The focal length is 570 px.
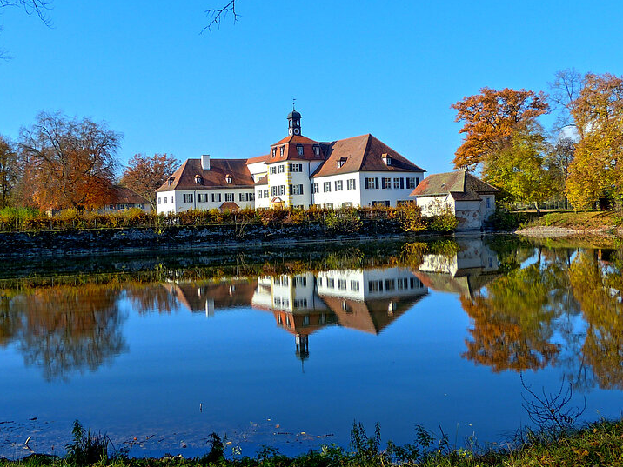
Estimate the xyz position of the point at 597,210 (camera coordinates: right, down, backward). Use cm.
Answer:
(2090, -180, -4369)

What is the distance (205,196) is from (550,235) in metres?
32.6

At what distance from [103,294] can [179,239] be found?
20.8m

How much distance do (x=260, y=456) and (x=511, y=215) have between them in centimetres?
4477

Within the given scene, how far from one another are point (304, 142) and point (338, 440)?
51.8 meters

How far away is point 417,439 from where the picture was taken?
6567mm

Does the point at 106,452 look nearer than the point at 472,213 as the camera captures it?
Yes

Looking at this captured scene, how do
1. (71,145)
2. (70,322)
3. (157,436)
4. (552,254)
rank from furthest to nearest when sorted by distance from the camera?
(71,145) → (552,254) → (70,322) → (157,436)

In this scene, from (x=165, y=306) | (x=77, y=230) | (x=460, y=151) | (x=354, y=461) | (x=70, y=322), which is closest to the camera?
(x=354, y=461)

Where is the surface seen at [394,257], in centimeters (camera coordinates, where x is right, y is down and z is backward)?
(424, 118, -3020)

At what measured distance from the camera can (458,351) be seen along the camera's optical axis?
1075 centimetres

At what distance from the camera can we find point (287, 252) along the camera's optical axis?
116ft

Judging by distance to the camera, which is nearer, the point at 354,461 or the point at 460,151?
the point at 354,461

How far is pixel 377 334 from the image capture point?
12.5 meters

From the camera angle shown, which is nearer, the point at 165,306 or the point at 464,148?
the point at 165,306

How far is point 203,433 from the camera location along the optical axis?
22.9ft

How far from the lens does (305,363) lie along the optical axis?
1031cm

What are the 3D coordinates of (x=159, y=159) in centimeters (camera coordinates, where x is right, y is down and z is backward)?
(-1928, -944, -7127)

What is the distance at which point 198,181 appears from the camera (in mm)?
57980

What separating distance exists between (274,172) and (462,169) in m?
18.0

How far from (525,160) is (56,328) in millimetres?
39244

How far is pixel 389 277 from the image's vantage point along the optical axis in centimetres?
2211

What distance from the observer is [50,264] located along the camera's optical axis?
97.4ft
